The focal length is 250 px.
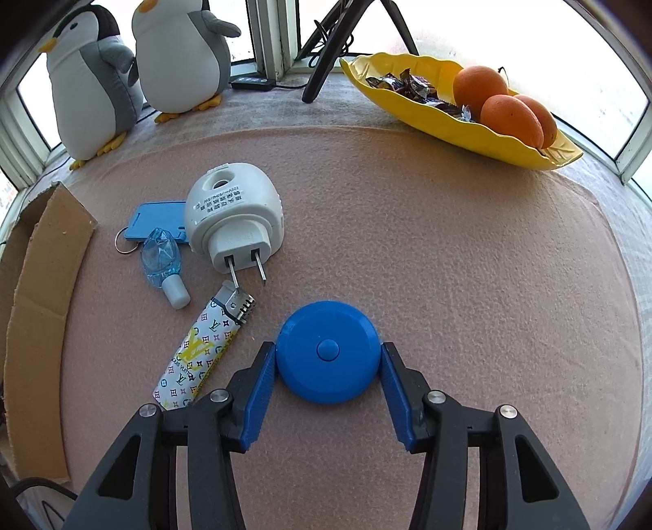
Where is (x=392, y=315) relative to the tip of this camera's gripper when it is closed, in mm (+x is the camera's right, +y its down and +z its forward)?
(34, -19, 1)

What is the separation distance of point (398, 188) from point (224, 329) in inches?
5.75

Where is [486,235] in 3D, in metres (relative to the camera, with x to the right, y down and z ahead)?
(0.114, -0.034, 0.151)

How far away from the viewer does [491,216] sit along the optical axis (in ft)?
0.522

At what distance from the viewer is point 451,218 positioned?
15.7cm

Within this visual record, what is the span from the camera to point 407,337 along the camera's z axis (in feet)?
0.410

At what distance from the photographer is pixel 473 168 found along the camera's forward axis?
18.1 cm

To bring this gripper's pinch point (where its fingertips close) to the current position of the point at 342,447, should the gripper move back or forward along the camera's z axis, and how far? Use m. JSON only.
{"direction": "back", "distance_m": 0.026}

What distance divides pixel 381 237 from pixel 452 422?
0.113 m

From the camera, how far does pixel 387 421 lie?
4.25 inches

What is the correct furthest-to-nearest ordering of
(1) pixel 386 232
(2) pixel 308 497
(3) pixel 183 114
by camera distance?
(3) pixel 183 114 > (1) pixel 386 232 > (2) pixel 308 497

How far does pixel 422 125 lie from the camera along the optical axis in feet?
0.543

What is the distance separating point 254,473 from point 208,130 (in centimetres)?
30.0

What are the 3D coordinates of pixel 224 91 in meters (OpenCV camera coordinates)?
(-0.148, -0.275, 0.260)

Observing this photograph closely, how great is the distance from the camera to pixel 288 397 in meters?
0.113

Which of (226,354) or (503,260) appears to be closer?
(226,354)

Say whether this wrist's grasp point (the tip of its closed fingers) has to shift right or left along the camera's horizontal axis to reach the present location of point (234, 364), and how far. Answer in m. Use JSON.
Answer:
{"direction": "left", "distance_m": 0.049}

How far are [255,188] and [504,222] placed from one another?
0.179 meters

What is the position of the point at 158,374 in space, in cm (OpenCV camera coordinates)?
(-9.8, 5.3, 11.5)

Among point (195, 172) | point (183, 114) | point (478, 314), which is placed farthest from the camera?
point (183, 114)

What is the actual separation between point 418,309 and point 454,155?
0.158 metres

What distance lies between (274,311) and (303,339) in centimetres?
3.1

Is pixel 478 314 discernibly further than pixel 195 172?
No

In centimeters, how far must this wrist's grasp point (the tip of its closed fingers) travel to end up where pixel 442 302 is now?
6.9

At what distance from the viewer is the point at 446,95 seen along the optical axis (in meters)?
0.227

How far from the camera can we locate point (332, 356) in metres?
0.106

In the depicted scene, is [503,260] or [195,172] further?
[195,172]
